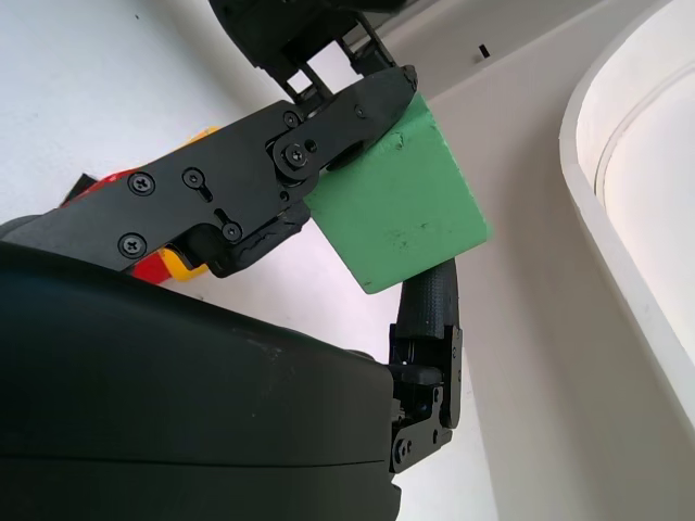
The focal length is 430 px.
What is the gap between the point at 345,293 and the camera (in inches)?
17.42

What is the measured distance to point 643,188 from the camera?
3.340ft

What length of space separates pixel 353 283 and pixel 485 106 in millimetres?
1116

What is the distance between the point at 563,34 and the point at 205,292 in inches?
61.85

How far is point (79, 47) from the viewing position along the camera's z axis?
0.250m

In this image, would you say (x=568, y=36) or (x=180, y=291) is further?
(x=568, y=36)

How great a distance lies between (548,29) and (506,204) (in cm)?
78.4

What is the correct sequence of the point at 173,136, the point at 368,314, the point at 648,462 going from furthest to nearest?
the point at 648,462
the point at 368,314
the point at 173,136

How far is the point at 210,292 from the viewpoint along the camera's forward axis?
277mm

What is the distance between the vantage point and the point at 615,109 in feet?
3.766

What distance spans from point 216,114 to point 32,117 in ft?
0.504

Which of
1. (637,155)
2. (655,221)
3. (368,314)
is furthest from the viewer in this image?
(637,155)

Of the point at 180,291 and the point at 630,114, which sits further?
the point at 630,114

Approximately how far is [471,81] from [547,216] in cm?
68.4

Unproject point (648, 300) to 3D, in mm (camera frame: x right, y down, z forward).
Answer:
(473, 63, 684)

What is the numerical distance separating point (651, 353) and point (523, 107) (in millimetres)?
881

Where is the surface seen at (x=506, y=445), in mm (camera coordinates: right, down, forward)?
(267, 328, 755)

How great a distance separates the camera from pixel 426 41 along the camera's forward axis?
182.9cm

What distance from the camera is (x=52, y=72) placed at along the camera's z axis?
0.229 m

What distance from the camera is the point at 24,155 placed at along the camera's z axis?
0.662 ft

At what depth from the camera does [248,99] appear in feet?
1.316

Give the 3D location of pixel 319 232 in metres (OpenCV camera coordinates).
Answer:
(-0.038, -0.029, 0.442)

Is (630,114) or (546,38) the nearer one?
(630,114)
